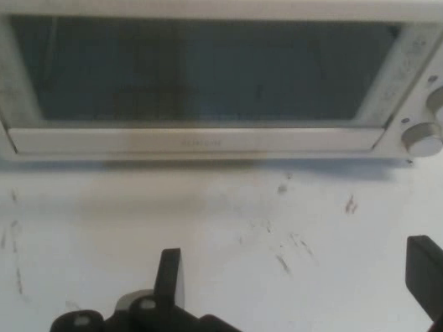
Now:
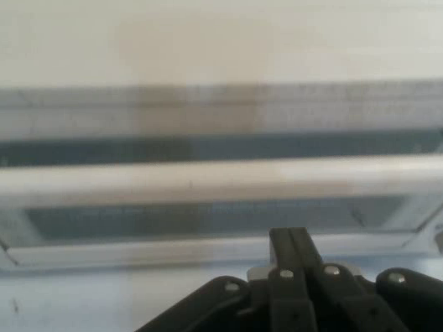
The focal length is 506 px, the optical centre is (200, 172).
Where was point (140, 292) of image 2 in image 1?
[131, 186]
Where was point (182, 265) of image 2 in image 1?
[170, 166]
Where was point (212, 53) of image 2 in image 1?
out of view
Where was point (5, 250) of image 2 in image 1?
[6, 129]
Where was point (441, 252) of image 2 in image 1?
[408, 151]
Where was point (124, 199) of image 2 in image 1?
[123, 9]
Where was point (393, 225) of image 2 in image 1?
[364, 119]
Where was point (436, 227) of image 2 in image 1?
[403, 122]
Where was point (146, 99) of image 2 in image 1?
out of view
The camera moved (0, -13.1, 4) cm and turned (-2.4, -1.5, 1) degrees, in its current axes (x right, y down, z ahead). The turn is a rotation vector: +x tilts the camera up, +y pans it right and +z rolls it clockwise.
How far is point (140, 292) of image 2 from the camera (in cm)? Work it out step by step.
In image 1: (131, 186)
Lens distortion: small
Corrected for the turn = (131, 186) rotated by (2.4, 1.5, -1) degrees = (145, 166)
Shift in y = 166 - 292 = -126 px
Pixels from centre = 166 - 172 = -6 px
Depth = (focal length * move down - pixels from centre * move ahead) / shift = (506 * (-13.1) - (-6) * 4) / (-126) = (-6628.6 - (-24)) / (-126) = -6604.6 / (-126) = 52.4 cm
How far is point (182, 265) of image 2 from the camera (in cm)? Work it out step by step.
In image 1: (170, 166)
Lens distortion: small
Corrected for the turn = (170, 166) rotated by (2.4, 1.5, -1) degrees = (183, 145)
Shift in y = 145 - 265 = -120 px
Pixels from centre = 145 - 172 = -27 px
Depth = (focal length * move down - pixels from centre * move ahead) / shift = (506 * (-13.1) - (-27) * 4) / (-120) = (-6628.6 - (-108)) / (-120) = -6520.6 / (-120) = 54.3 cm
